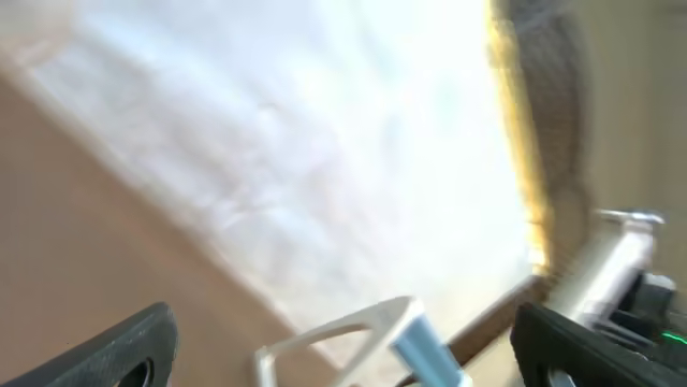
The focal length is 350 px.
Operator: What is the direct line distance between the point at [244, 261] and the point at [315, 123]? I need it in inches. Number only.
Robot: 12.4
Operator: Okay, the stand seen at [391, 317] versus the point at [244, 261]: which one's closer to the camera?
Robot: stand seen at [391, 317]
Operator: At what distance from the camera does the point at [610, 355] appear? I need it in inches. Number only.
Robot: 2.6
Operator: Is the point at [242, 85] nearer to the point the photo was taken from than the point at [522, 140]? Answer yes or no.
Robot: Yes
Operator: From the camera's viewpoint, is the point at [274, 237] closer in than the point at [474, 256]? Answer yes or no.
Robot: Yes
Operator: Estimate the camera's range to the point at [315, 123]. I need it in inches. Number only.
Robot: 25.1
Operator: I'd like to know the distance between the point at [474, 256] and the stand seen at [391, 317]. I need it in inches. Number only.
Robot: 22.4
